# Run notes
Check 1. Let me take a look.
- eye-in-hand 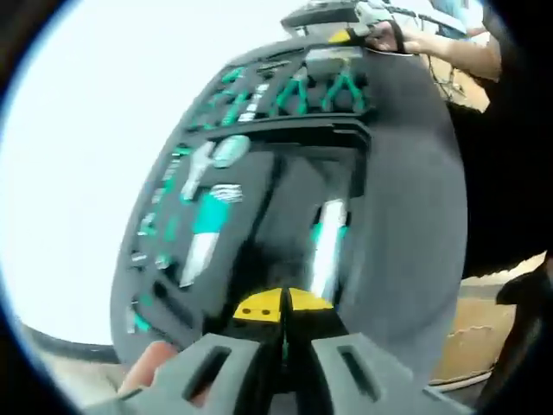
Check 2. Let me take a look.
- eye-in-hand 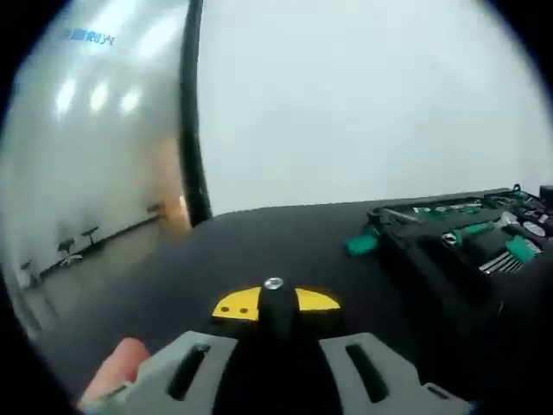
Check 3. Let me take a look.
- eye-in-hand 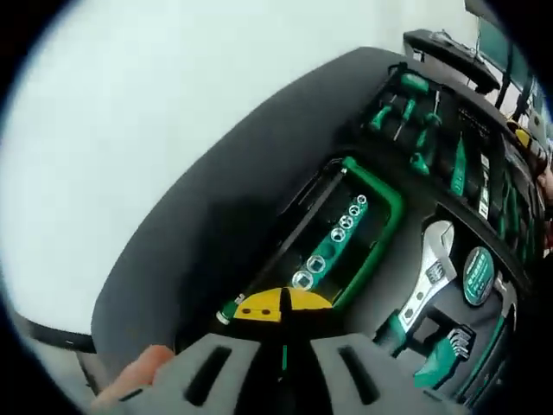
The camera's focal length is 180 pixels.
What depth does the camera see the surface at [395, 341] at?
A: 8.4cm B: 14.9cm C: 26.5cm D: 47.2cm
A
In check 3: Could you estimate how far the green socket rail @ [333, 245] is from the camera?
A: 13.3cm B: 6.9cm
A
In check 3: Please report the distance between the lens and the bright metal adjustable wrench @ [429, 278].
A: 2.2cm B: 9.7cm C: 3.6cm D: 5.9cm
B
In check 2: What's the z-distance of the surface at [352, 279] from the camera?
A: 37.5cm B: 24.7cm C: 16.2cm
C
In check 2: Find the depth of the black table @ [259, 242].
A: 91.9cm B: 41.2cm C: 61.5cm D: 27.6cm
D
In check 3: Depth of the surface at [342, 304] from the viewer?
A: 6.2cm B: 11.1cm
B
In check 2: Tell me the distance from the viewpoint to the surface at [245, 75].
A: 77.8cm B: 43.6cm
B
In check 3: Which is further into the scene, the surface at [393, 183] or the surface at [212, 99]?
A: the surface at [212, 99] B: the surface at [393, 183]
A
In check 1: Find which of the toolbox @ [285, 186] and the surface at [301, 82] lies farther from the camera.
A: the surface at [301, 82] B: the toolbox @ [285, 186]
A
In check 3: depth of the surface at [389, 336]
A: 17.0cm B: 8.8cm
B
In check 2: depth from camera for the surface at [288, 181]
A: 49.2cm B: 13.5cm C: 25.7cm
A
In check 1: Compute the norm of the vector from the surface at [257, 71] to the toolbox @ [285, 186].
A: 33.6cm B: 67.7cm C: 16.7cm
A
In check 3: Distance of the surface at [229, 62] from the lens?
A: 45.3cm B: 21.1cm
B
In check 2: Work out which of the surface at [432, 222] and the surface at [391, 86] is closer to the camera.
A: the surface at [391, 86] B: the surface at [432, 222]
B
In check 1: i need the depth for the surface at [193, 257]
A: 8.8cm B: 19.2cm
B
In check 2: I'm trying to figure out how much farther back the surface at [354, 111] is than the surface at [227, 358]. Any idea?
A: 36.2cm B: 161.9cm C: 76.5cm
A
